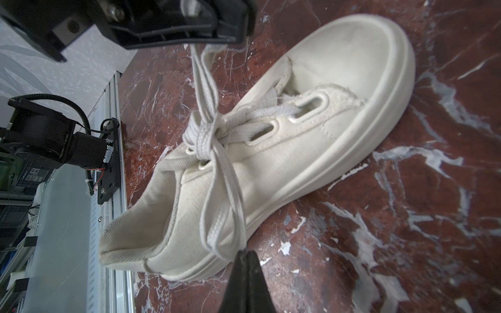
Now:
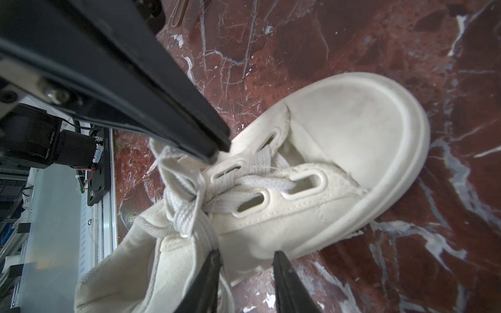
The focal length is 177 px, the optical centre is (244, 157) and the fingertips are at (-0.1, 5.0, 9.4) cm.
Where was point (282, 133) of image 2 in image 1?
[286, 76]
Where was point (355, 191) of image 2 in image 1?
[354, 103]
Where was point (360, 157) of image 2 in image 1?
[355, 73]
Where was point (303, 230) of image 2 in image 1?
[311, 148]
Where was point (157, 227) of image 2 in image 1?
[178, 158]
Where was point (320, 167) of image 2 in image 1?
[321, 89]
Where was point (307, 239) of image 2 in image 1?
[316, 158]
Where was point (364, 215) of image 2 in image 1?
[364, 126]
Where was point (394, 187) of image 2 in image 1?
[388, 98]
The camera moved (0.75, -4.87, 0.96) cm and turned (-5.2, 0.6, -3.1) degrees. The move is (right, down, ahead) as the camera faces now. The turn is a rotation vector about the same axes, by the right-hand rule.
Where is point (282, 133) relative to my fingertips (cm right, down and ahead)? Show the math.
Same point in image 1: (286, 76)
Lens distortion: small
Without the rotation = (286, 76) rotated by (5.2, -0.6, 3.1) degrees = (291, 58)
Disparity in y = 58 - 133 = -75 px
Pixels from centre = 58 - 157 = -99 px
Depth = (focal length · move down - pixels from centre · move ahead) / disparity = (177 · (-4.87) - (-99) · 0.96) / (-75) = (-861.99 - (-95.04)) / (-75) = -766.95 / (-75) = 10.2 cm
Right of the camera = (x - centre x) · depth / focal length = (282 - 244) · 10.2 / 177 = 2.2 cm
Down from the camera = (y - centre y) · depth / focal length = (133 - 157) · 10.2 / 177 = -1.4 cm
From the fingertips = (right, down, depth) - fingertips = (2.2, -1.4, 10.2) - (-0.1, 5.0, 9.4) = (2.3, -6.4, 0.8) cm
Between the fingers? no
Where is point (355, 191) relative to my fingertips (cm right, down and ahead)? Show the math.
Same point in image 1: (354, 103)
Lens distortion: small
Without the rotation = (354, 103) rotated by (5.2, -0.6, 3.1) degrees = (358, 92)
Disparity in y = 92 - 191 = -99 px
Pixels from centre = 92 - 157 = -65 px
Depth = (focal length · move down - pixels from centre · move ahead) / disparity = (177 · (-4.87) - (-65) · 0.96) / (-99) = (-861.99 - (-62.4)) / (-99) = -799.59 / (-99) = 8.1 cm
Right of the camera = (x - centre x) · depth / focal length = (355 - 244) · 8.1 / 177 = 5.1 cm
Down from the camera = (y - centre y) · depth / focal length = (191 - 157) · 8.1 / 177 = 1.6 cm
From the fingertips = (right, down, depth) - fingertips = (5.1, 1.6, 8.1) - (-0.1, 5.0, 9.4) = (5.2, -3.4, -1.3) cm
Between the fingers? no
